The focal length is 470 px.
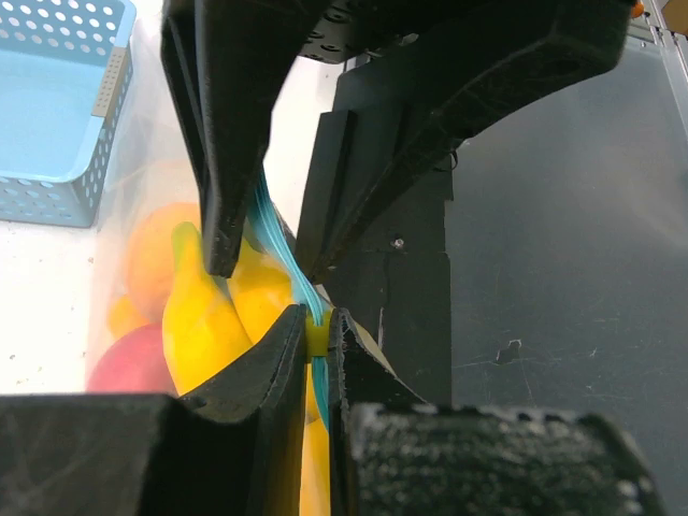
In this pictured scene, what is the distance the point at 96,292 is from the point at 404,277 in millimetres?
276

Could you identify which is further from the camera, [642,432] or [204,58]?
[642,432]

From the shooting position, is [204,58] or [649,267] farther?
[649,267]

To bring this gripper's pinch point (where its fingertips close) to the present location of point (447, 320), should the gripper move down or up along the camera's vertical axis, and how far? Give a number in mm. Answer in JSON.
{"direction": "down", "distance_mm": 41}

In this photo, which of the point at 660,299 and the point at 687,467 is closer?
the point at 687,467

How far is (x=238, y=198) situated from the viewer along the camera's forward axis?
130 mm

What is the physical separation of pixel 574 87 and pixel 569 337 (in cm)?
38.6

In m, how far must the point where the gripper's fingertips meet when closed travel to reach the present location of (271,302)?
0.026

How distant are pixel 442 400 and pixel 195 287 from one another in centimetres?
29.9

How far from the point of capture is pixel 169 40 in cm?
13.2

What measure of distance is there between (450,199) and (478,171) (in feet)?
0.209

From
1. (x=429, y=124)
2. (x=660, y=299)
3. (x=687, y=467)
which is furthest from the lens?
(x=660, y=299)

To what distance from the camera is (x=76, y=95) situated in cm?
45.9

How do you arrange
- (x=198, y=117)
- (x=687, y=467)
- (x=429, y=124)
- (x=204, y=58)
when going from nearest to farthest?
(x=204, y=58)
(x=429, y=124)
(x=198, y=117)
(x=687, y=467)

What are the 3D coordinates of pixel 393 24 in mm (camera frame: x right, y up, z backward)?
(13, 63, -126)

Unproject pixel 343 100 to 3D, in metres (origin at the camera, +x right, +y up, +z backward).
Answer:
(0.000, 0.053, -0.159)

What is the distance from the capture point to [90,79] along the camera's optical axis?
47.1 cm

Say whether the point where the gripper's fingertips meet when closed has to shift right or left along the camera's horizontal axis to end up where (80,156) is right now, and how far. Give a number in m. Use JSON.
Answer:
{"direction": "left", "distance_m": 0.188}

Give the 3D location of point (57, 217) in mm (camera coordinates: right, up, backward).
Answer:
(-239, 34, -381)

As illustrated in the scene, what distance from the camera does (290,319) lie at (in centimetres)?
12.8

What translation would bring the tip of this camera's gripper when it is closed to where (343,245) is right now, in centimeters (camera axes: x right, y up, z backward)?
(0.7, 2.3, -0.7)

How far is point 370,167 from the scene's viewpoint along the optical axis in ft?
0.452

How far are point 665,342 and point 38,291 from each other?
617 millimetres

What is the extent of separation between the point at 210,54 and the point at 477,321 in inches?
16.13

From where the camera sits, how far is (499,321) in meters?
0.464

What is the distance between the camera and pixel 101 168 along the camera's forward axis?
0.403m

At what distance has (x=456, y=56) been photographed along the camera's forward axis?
0.357ft
